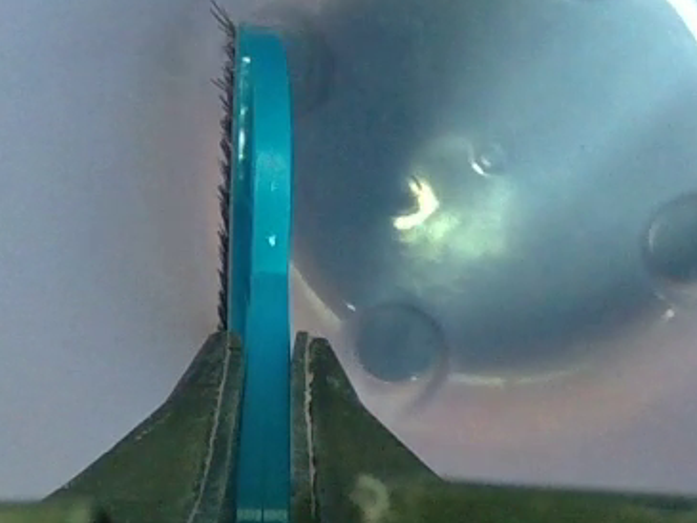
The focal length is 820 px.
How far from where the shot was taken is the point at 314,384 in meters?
0.115

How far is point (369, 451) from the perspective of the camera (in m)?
0.090

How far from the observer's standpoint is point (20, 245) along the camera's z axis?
0.291 meters

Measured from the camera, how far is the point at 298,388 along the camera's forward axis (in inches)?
4.52

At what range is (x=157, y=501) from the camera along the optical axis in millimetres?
76

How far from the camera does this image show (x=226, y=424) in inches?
3.95

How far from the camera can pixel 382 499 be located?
1.42 inches

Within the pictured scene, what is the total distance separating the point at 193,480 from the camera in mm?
82

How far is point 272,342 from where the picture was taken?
135 mm
